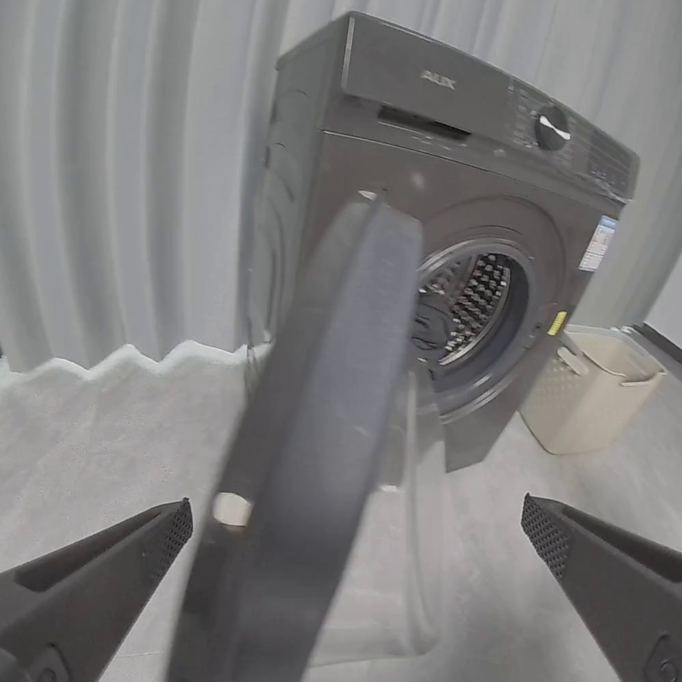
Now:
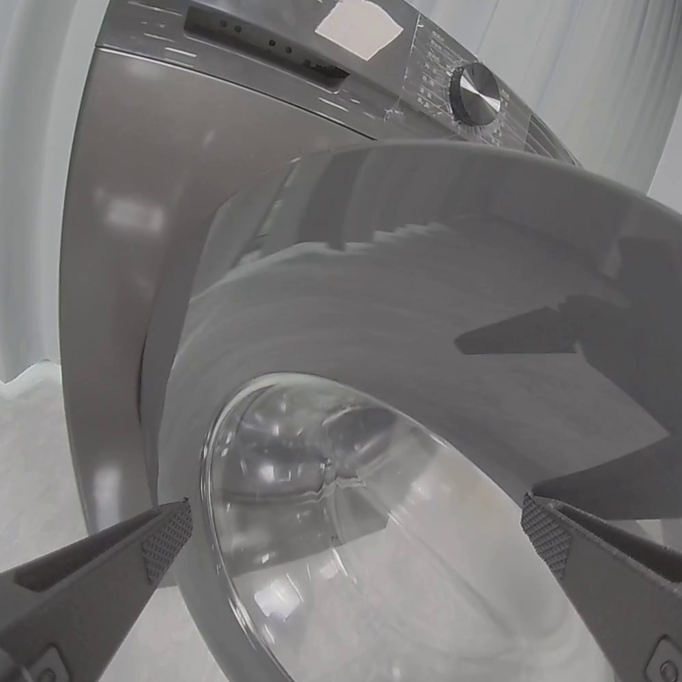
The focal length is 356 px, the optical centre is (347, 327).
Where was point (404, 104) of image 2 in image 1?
[505, 146]
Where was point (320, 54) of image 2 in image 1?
[454, 124]
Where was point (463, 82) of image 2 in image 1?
[542, 120]
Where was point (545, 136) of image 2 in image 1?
[605, 141]
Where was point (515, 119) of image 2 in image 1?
[581, 135]
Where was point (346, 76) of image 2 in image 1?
[469, 135]
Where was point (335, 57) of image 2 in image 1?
[462, 125]
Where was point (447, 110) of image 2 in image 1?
[533, 143]
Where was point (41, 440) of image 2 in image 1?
[198, 401]
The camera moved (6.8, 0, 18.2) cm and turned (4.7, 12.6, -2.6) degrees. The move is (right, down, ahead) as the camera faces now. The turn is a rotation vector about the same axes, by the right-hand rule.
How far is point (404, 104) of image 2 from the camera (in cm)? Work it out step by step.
In image 1: (505, 146)
Lens distortion: too large to triangulate
Depth by eye ≈ 26.8 cm
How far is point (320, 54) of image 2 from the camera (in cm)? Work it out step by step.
In image 1: (454, 124)
Lens distortion: too large to triangulate
Depth by eye ≈ 21.5 cm
